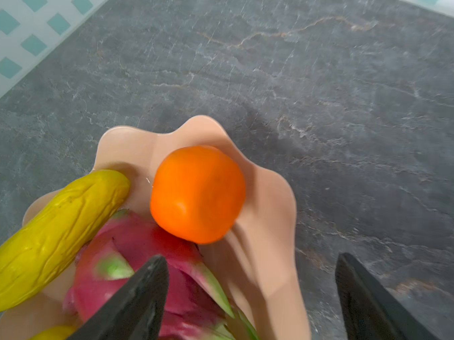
Left or right: which direction should I push the dragon fruit located at (131, 238) to close its gap with the photo's centre line?
right
In the camera's view, shifting the gripper which way, right or left, would narrow the sideways gap to the dragon fruit located at (131, 238)?
left
